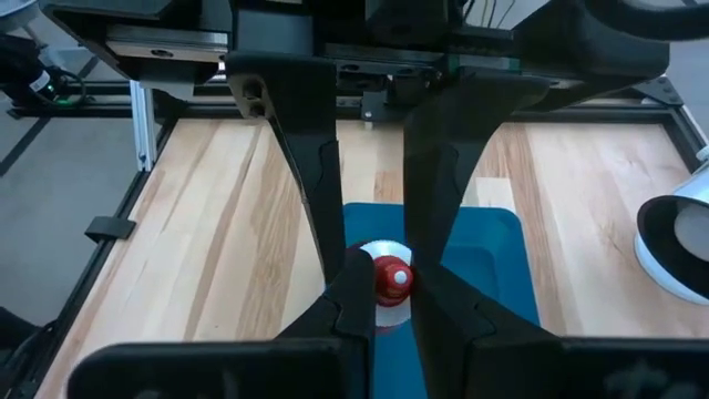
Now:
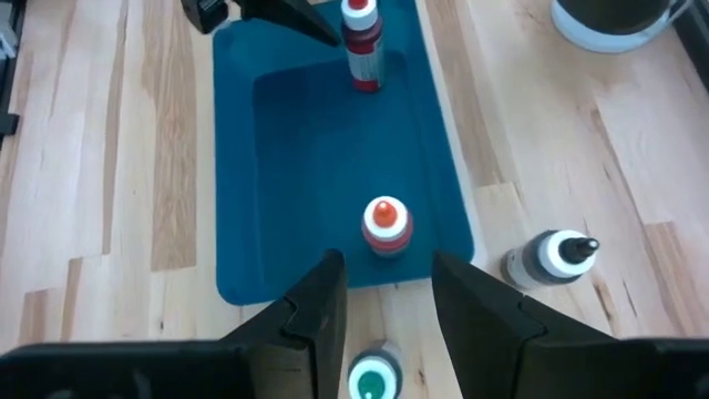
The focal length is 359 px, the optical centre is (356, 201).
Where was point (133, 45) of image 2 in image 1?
[250, 185]
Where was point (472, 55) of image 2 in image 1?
[559, 272]
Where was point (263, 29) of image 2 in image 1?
[380, 212]
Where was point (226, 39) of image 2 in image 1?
[345, 215]
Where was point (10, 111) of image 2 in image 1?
[130, 218]
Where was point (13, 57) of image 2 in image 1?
[149, 170]
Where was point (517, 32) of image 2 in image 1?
[602, 259]
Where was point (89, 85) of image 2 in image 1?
[203, 211]
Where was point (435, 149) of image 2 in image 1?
hidden
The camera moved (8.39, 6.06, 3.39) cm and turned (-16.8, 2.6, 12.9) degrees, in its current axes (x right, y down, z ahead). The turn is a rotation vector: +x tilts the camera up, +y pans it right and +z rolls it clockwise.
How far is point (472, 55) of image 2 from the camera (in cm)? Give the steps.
Same point in image 1: (559, 272)
Lens distortion: small
Without the rotation = (559, 272) rotated by (16.8, -2.6, -12.9) degrees = (537, 122)
Shift in y = 122 − 55 = 67 px
Pixels from centre = 122 − 201 = -79 px
Depth = (focal length × move down − pixels from centre × move ahead) / shift = (359 × 6.06 − (-79) × 3.39) / 67 = (2175.54 − (-267.81)) / 67 = 2443.35 / 67 = 36.5 cm
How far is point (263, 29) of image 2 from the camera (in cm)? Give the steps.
Same point in image 1: (380, 212)
Lens distortion: small
Without the rotation = (380, 212) rotated by (16.8, -2.6, -12.9) degrees = (354, 101)
Shift in x = 354 − 263 = 91 px
Pixels from centre = 354 − 356 = -2 px
Depth = (focal length × move right − pixels from centre × move ahead) / shift = (359 × 8.39 − (-2) × 3.39) / 91 = (3012.01 − (-6.78)) / 91 = 3018.79 / 91 = 33.2 cm
